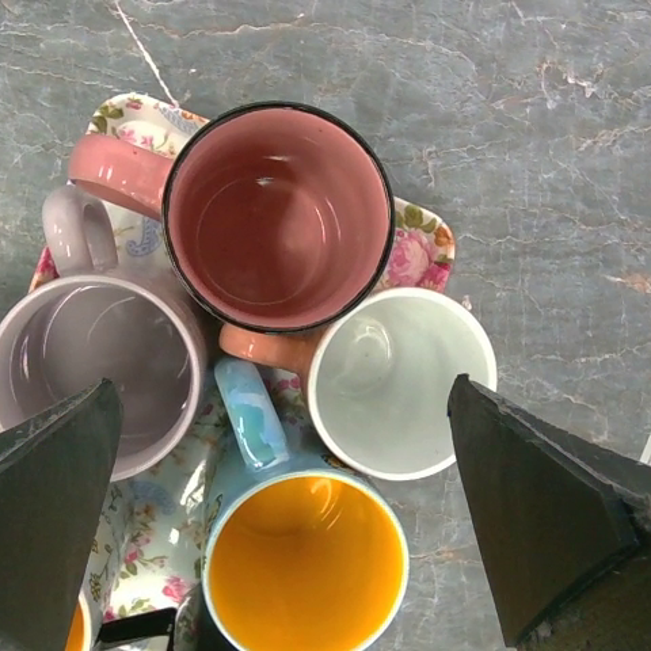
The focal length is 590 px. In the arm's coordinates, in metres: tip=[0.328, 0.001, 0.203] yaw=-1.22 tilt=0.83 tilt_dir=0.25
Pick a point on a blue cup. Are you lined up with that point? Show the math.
Blue cup: at (307, 548)
Spot straight below the gripper: (258, 351)
Offset right in the image: about 0.029 m
Offset up in the image: about -0.115 m
Image right, in the arm's axes = (cos(yaw), sin(yaw)) = (cos(-1.22), sin(-1.22)) = (0.344, -0.939)
Image up, in the arm's axes = (-sin(yaw), cos(yaw)) = (0.939, 0.344)
Move = offset right * image right + offset up * image up = 0.029 * (0.344, -0.939) + (-0.115) * (0.939, 0.344) = (-0.098, -0.067) m
Target = tip + move = (0.328, 0.001) + (-0.098, -0.067) = (0.230, -0.066) m
Length of the move = sqrt((-0.098)^2 + (-0.067)^2) = 0.119 m
Lined up (within 0.02 m)? 0.119 >= 0.02, so no
